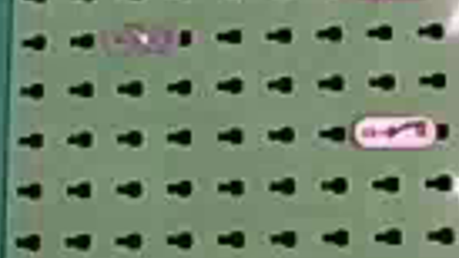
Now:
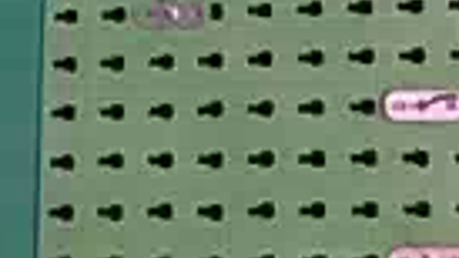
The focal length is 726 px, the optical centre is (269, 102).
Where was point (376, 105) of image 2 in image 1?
[347, 132]
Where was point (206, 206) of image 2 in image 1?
[175, 235]
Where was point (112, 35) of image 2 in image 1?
[80, 61]
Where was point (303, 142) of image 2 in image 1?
[273, 170]
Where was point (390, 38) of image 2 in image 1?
[359, 65]
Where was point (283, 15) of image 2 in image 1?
[252, 42]
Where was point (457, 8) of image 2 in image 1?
[426, 34]
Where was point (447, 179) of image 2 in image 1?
[418, 206]
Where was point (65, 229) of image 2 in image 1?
out of view
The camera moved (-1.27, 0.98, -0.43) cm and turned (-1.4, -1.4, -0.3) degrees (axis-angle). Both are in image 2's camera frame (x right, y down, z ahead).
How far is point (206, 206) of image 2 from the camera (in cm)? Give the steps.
Match in image 1: (175, 235)
Lens distortion: small
Without the rotation = (175, 235) rotated by (1.4, 1.4, 0.3) degrees = (193, 216)
Parallax in x = 193 − 206 = -13 px
Pixels from centre = 193 − 269 = -76 px
Depth = (focal length × move right − pixels from centre × move ahead) / parallax = (726 × (-1.27) − (-76) × (-0.43)) / (-13) = (-922.02 − 32.68) / (-13) = -954.7 / (-13) = 73.4 cm
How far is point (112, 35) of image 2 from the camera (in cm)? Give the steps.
Match in image 1: (80, 61)
Lens distortion: small
Without the rotation = (80, 61) rotated by (1.4, 1.4, 0.3) degrees = (99, 43)
Parallax in x = 99 − 112 = -13 px
Pixels from centre = 99 − 269 = -170 px
Depth = (focal length × move right − pixels from centre × move ahead) / parallax = (726 × (-1.27) − (-170) × (-0.43)) / (-13) = (-922.02 − 73.1) / (-13) = -995.12 / (-13) = 76.5 cm
